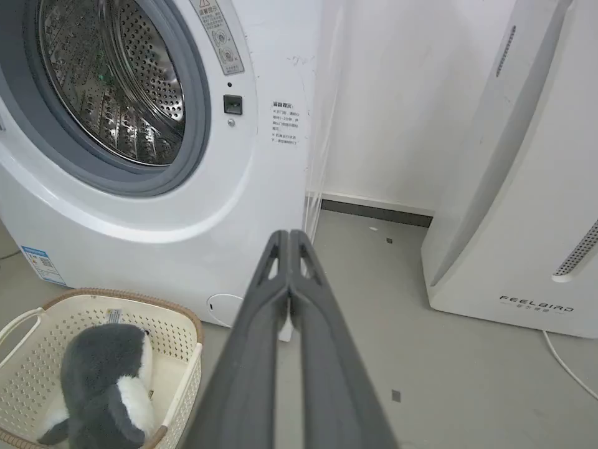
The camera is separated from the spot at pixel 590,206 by 48.3 cm.
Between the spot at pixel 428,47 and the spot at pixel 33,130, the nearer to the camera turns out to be the spot at pixel 33,130.
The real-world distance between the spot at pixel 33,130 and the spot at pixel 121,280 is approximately 30.7 cm.
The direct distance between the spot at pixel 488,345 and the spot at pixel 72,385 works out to 78.9 cm.
